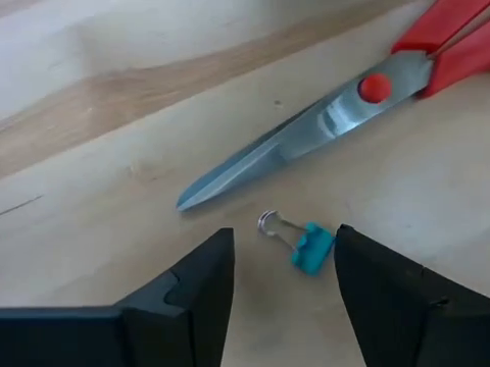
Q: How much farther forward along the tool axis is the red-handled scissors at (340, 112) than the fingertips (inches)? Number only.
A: 0.9
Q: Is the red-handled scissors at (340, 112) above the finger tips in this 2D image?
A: yes
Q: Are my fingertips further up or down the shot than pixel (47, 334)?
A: up
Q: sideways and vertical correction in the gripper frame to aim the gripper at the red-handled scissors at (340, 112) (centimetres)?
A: right 1.9, up 4.0
